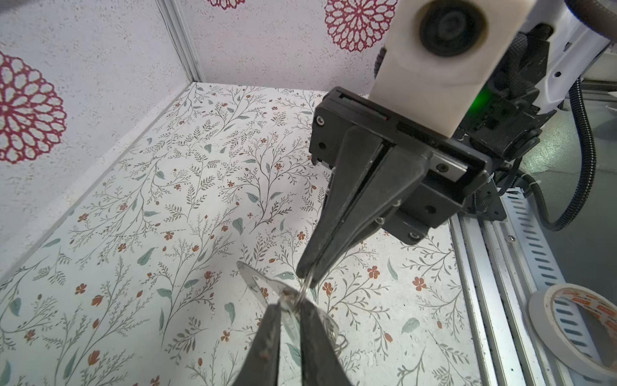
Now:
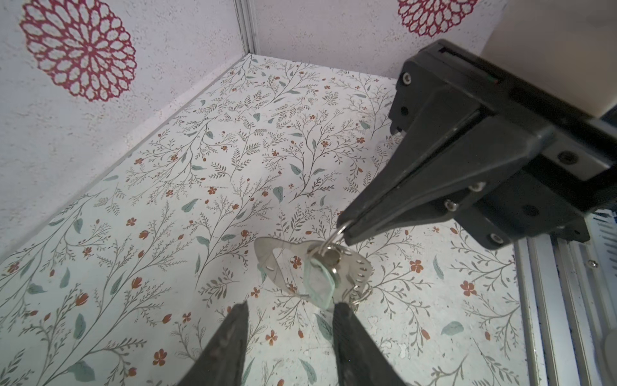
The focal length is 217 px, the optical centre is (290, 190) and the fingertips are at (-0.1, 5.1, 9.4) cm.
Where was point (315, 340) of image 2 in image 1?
[289, 370]
